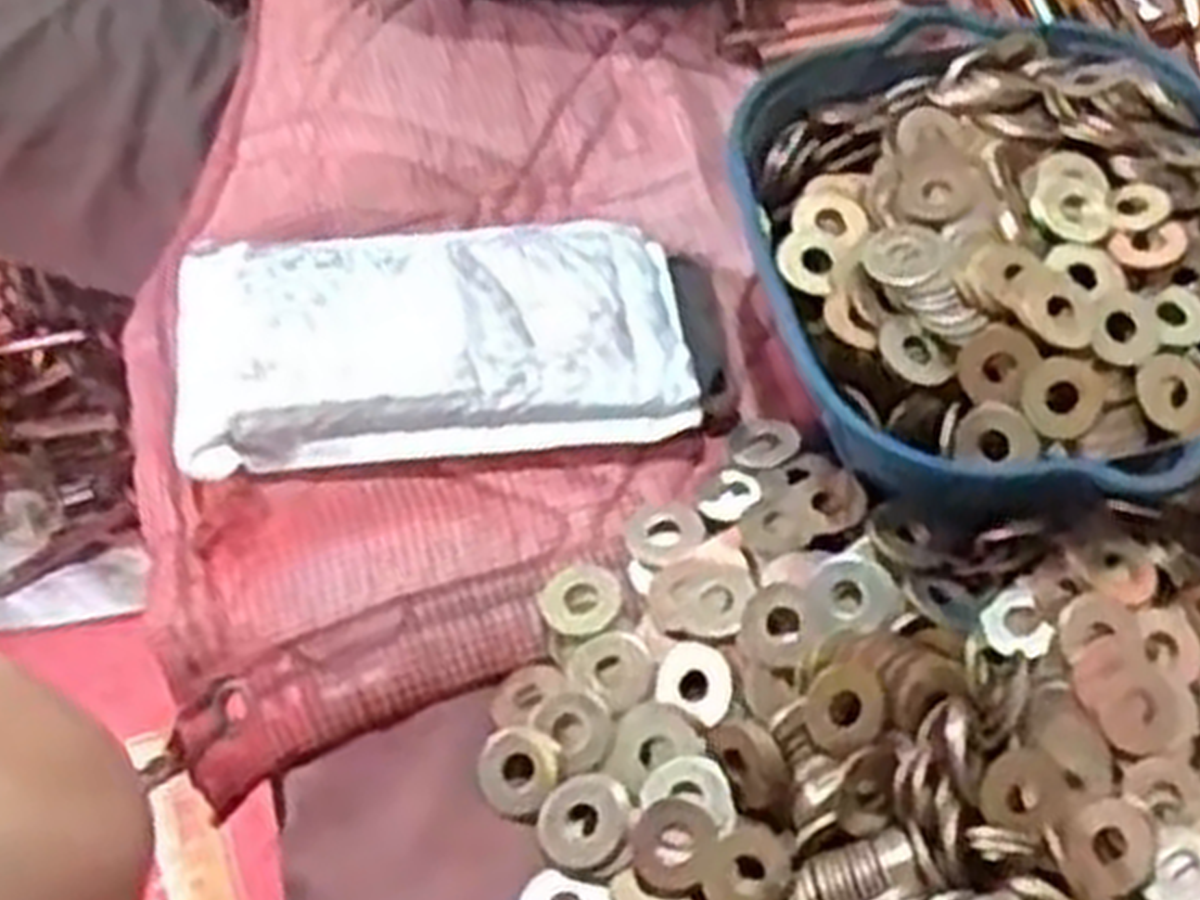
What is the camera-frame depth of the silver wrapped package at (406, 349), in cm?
55.6
